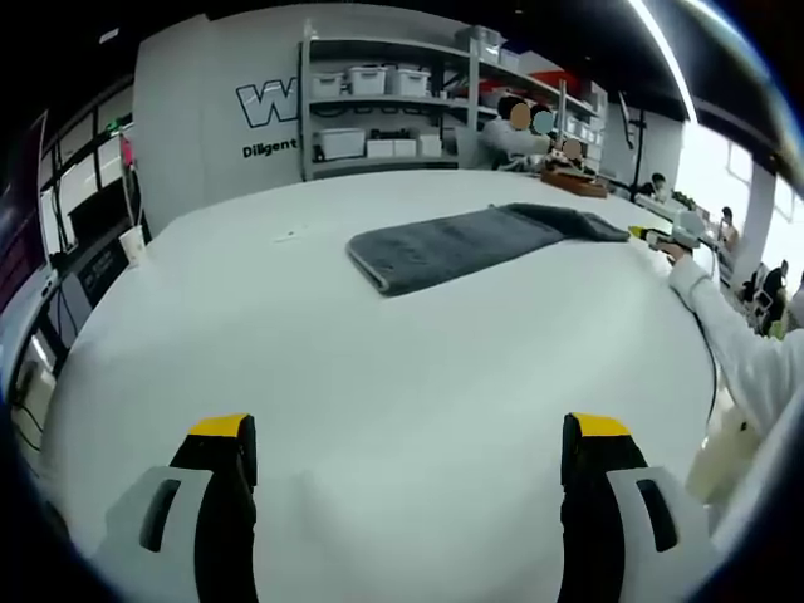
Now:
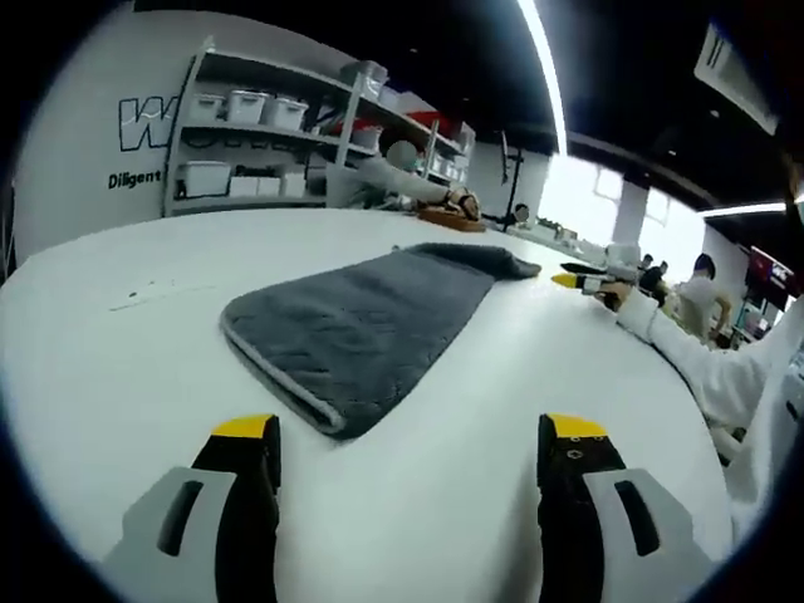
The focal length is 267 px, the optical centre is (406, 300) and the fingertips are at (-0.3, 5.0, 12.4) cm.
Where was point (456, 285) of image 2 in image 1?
[522, 237]
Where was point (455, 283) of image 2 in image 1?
[523, 235]
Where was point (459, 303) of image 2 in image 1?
[513, 248]
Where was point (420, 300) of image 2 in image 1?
[482, 243]
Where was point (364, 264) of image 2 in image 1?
[459, 216]
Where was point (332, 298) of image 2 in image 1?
[418, 236]
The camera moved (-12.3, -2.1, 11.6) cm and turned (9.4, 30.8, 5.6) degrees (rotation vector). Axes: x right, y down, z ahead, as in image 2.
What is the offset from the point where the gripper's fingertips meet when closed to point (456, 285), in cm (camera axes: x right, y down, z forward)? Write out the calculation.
Match in image 1: (522, 237)
Lens distortion: too large to triangulate
Depth: about 34.8 cm
Right of the camera: about 6.7 cm
Down from the camera: about -2.0 cm
Offset = (right, down, depth) - fingertips = (6.7, -2.0, 34.8) - (-0.3, 5.0, 12.4) = (7.0, -7.0, 22.4) cm
If I closed now, would that point be between the fingertips? no
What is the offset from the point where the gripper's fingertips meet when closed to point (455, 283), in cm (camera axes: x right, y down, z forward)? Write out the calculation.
Match in image 1: (523, 235)
Lens distortion: too large to triangulate
Depth: about 35.6 cm
Right of the camera: about 6.7 cm
Down from the camera: about -2.4 cm
Offset = (right, down, depth) - fingertips = (6.7, -2.4, 35.6) - (-0.3, 5.0, 12.4) = (7.0, -7.4, 23.2) cm
If I closed now, would that point be between the fingertips? no
